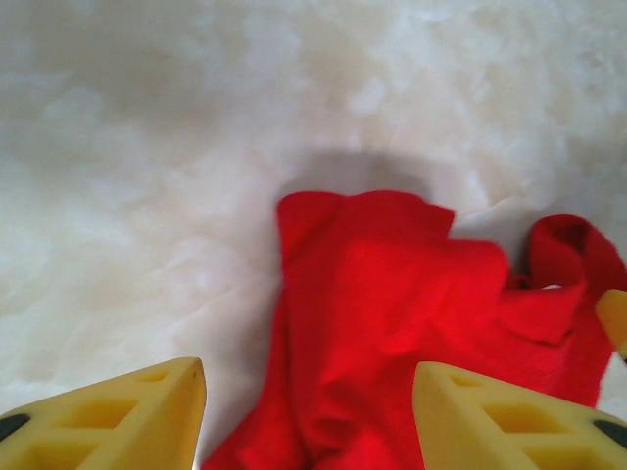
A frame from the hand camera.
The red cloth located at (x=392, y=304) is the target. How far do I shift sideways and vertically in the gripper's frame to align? right by 3.3 centimeters, down by 2.1 centimeters
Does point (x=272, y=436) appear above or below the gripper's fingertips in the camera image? below
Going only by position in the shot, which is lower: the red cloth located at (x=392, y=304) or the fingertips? the fingertips
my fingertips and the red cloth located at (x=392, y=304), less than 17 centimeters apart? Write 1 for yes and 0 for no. 1
